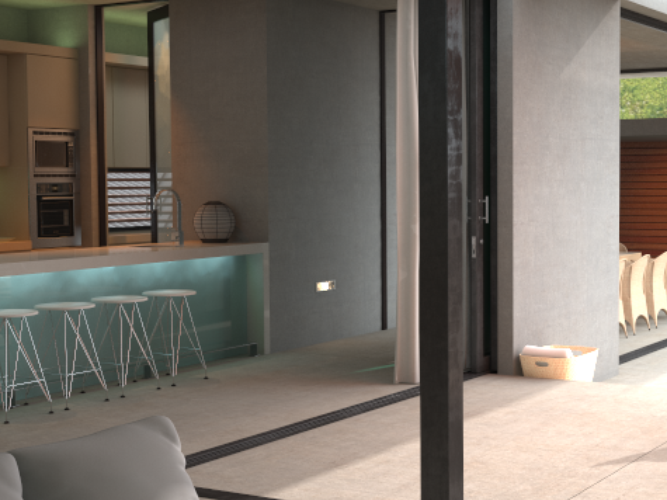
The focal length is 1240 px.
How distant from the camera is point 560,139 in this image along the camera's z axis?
9551 millimetres

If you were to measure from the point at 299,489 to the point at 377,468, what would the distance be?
54 cm

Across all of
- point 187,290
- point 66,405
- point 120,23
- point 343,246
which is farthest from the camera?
point 120,23

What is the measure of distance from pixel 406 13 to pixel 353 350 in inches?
121

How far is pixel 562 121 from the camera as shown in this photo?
9566 mm

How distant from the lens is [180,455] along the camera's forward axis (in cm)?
280

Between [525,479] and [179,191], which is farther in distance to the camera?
[179,191]

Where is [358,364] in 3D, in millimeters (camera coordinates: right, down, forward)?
(195, 869, 9419)

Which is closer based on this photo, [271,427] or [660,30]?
[271,427]

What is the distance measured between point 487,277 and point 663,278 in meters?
5.79

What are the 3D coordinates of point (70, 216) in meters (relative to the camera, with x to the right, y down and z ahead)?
(-2.30, -0.29, 11.04)

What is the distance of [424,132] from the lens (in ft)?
15.3

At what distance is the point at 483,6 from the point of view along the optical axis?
29.1 feet

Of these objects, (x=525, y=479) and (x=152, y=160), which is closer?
(x=525, y=479)

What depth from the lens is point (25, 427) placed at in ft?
23.5

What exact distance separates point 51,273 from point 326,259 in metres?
3.05

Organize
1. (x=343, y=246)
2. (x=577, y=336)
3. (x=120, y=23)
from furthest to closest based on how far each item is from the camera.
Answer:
(x=120, y=23) → (x=343, y=246) → (x=577, y=336)

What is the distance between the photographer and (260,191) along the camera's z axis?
33.0ft

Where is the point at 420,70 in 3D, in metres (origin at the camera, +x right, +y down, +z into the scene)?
(0.33, -0.67, 4.65)

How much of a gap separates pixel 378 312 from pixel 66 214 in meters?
2.94

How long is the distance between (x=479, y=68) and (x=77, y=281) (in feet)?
10.4

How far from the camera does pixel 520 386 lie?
8423 mm

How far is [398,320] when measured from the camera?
8.44 metres
